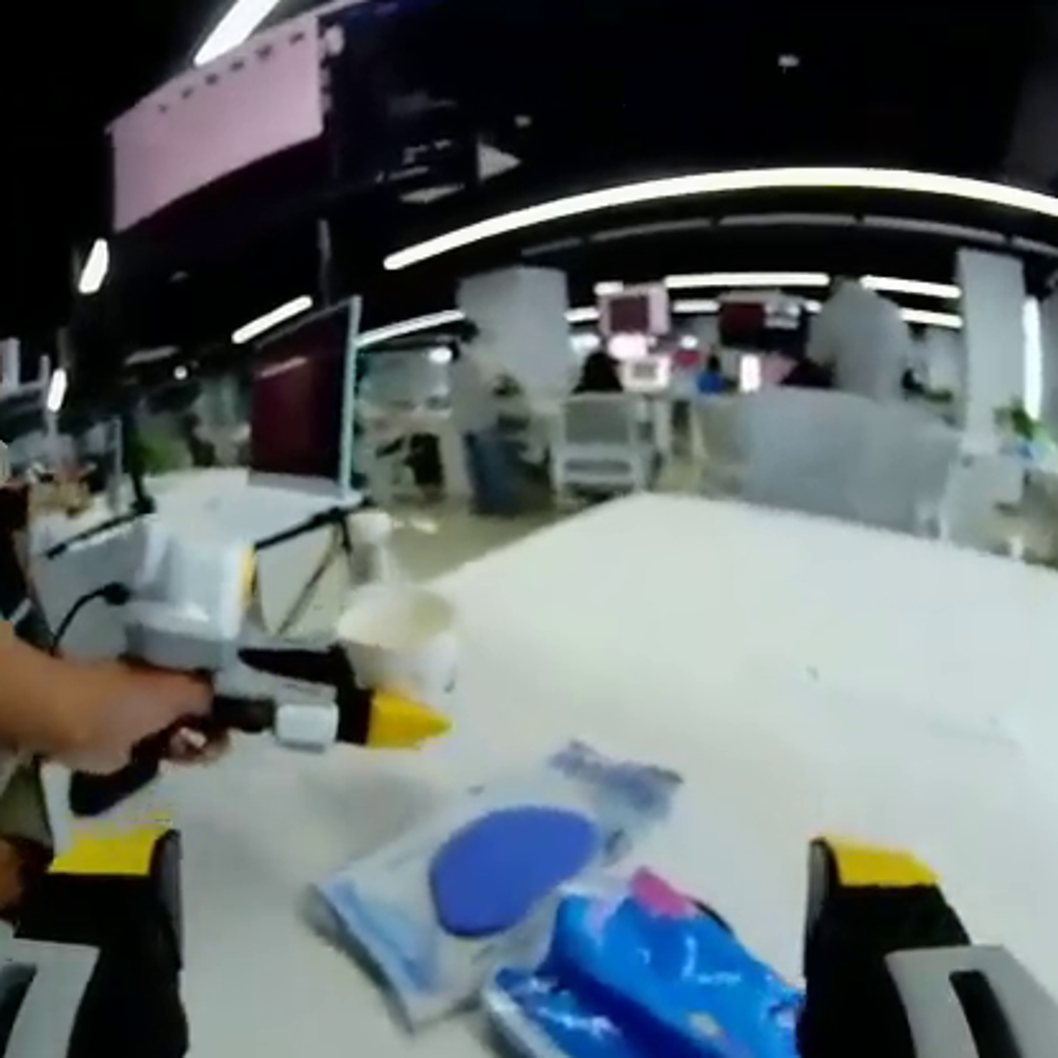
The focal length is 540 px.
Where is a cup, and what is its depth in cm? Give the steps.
Position in the image: (395, 632)
Endpoints: (339, 619), (455, 656)
Span in pixels = √((455 − 339)² + (656 − 619)²) = 122 px
Actual span ≈ 7.3 cm
Depth = focal length × actual span ÷ span in pixels = 540 × 7.3 ÷ 122 = 32.3 cm
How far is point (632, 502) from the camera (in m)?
1.06
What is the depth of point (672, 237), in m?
4.30
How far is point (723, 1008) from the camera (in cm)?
16.4
